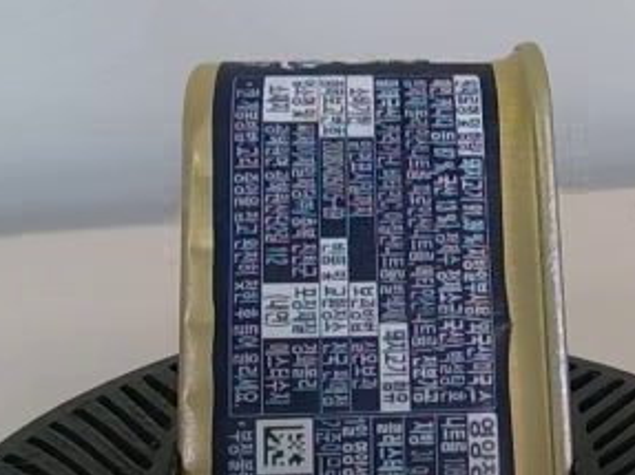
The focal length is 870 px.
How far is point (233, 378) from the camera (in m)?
0.101
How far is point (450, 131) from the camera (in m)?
0.107
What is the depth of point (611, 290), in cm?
49.2
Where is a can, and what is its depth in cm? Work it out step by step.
Location: (375, 387)
Edges: (180, 390), (565, 376)
Size in pixels = sqrt((565 - 180)**2 + (390 - 376)**2) = 385 px
Actual size ~ 4.5 cm
Distance = focal length * actual size / size in pixels = 870 * 4.5 / 385 = 10.2 cm
